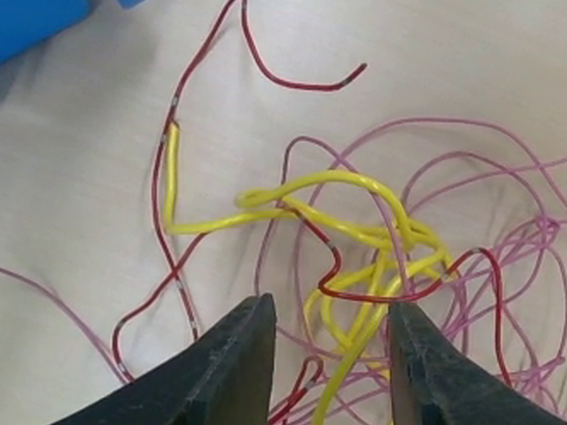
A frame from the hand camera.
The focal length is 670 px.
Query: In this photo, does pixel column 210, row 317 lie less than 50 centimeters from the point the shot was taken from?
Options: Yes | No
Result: Yes
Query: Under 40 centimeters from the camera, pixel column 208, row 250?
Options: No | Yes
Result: Yes
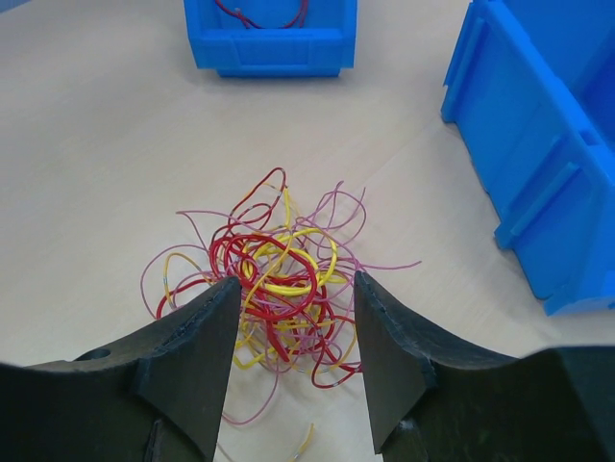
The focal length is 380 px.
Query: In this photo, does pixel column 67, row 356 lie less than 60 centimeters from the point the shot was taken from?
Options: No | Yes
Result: Yes
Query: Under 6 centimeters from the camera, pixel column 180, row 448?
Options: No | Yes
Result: No
